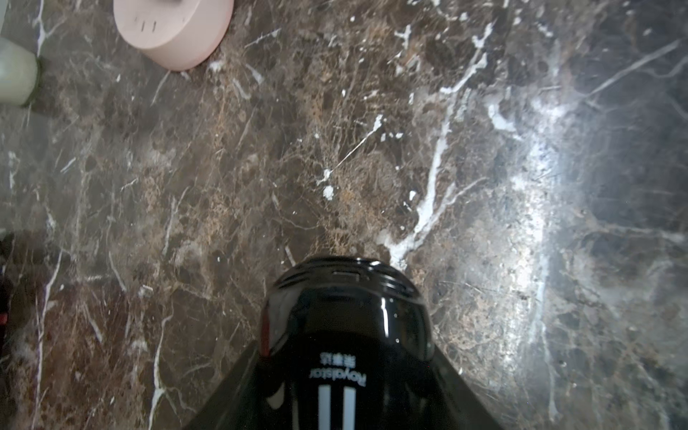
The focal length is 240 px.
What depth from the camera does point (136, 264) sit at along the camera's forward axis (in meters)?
0.220

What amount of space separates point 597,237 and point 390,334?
0.467 ft

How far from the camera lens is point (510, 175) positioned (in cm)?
14.3

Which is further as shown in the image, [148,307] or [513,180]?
[148,307]

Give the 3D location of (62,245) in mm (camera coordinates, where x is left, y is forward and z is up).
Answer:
(291, 251, -31)

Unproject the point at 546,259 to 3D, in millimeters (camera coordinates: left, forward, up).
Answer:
(-116, 136, -24)

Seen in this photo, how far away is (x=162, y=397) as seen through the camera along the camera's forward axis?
203 millimetres

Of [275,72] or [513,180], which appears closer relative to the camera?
[513,180]

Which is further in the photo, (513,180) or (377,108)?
(377,108)

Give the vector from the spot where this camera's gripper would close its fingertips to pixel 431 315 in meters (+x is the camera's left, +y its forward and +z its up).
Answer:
(-0.056, 0.055, -0.009)

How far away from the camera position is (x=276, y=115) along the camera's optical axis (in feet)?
0.620

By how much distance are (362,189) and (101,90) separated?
11.58 inches

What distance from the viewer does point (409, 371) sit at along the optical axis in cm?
6.7

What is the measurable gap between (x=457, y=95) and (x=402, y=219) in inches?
3.21

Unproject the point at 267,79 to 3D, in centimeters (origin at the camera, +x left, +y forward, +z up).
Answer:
(6.0, 19.3, 10.1)

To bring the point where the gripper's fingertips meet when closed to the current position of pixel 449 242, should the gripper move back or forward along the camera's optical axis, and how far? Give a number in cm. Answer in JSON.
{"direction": "forward", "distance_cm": 5.4}

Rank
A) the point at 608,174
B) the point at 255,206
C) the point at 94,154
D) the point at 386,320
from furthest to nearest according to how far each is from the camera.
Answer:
1. the point at 94,154
2. the point at 255,206
3. the point at 608,174
4. the point at 386,320

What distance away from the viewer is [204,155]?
206mm

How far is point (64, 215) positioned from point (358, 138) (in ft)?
1.044

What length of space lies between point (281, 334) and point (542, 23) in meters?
0.208

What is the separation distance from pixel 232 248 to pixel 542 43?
0.244 m

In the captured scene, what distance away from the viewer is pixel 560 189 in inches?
5.34

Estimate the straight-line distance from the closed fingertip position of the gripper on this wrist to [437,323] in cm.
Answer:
8.1

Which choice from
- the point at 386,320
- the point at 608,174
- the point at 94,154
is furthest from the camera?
the point at 94,154

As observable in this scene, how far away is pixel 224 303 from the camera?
0.192m

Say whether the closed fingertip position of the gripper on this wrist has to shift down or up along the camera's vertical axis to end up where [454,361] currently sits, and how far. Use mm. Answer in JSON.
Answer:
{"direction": "down", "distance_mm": 33}

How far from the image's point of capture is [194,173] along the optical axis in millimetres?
208
